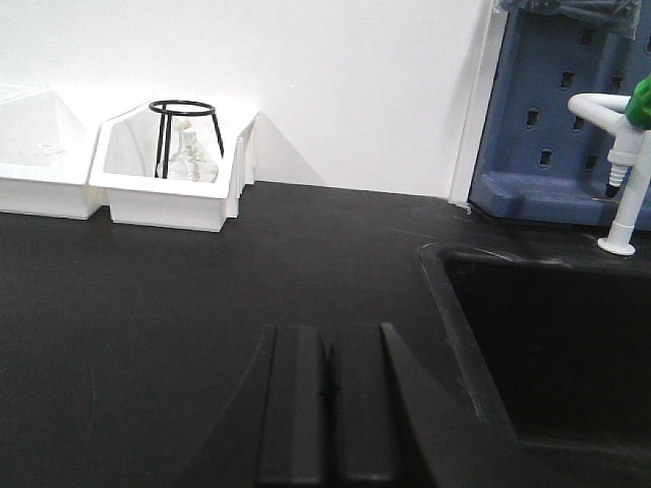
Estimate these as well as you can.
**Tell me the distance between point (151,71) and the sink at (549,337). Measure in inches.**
25.9

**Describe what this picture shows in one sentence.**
A dark gripper points out over a black countertop with white bins along the back, a white wall behind them, and a black basin and a blue slotted panel on the right.

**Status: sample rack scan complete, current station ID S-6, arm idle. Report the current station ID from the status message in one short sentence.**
The current station ID is S-6.

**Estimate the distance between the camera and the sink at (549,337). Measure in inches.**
25.2

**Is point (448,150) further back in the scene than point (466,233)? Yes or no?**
yes

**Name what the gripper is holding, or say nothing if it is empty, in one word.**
Nothing.

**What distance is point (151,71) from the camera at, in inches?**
29.1

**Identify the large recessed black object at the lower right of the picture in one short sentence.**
It is a black sink basin set into the counter.

